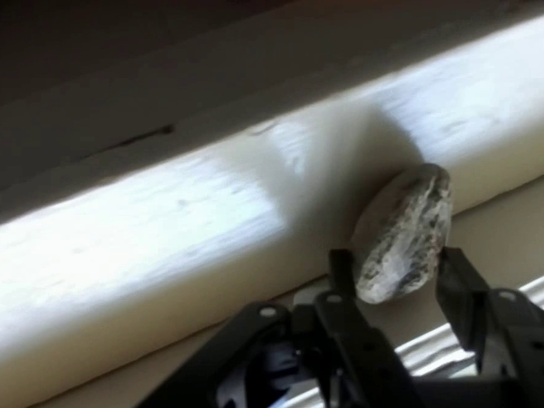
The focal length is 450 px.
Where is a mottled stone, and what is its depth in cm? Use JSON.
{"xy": [402, 229], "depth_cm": 15.0}
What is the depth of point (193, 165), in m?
0.139
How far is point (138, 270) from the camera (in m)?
0.157
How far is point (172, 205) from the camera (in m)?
0.145
